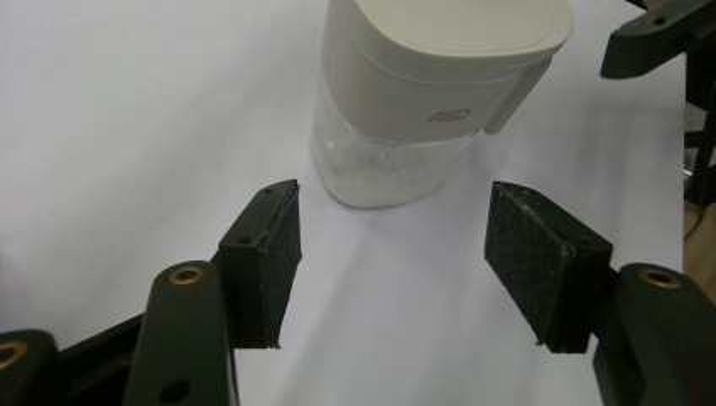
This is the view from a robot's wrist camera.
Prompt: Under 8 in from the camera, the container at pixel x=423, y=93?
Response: Yes

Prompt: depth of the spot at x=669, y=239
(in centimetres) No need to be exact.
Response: Around 25 cm

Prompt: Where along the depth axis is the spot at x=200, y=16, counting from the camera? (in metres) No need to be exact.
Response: Around 0.26 m

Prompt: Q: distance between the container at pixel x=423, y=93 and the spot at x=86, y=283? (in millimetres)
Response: Around 175 mm

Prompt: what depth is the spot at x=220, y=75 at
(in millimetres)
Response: Around 236 mm

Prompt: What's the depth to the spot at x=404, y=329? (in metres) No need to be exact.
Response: Around 0.19 m

